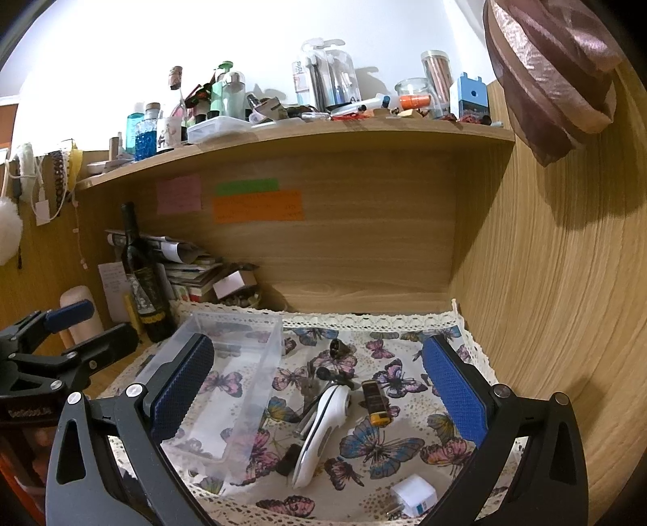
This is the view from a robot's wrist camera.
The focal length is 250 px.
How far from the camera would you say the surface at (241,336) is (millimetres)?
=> Roughly 406 millimetres.
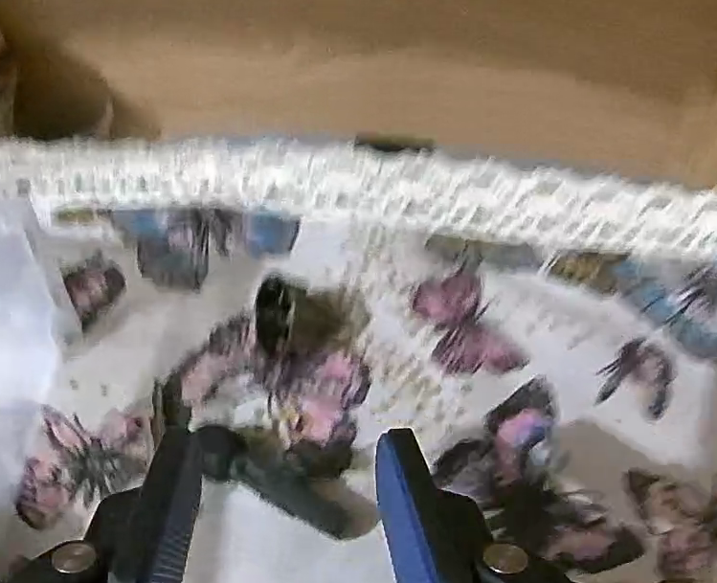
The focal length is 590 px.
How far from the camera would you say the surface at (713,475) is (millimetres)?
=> Roughly 199 millimetres.
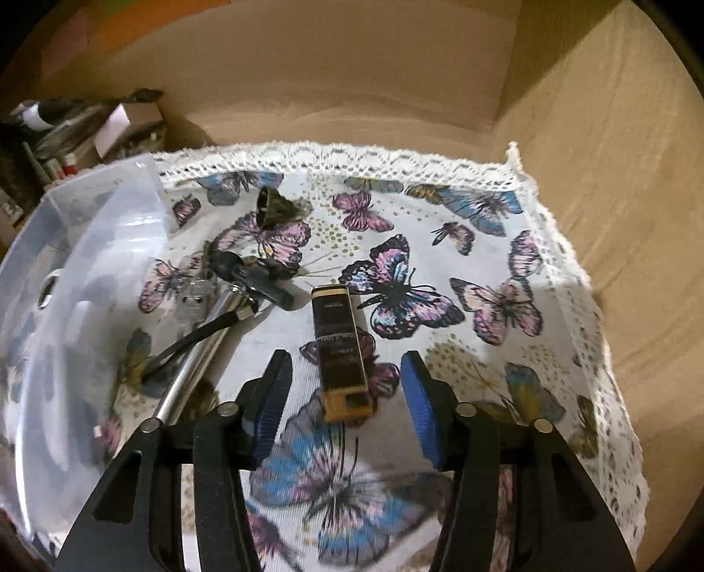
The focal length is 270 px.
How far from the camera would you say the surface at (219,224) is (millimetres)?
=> Roughly 204 millimetres.
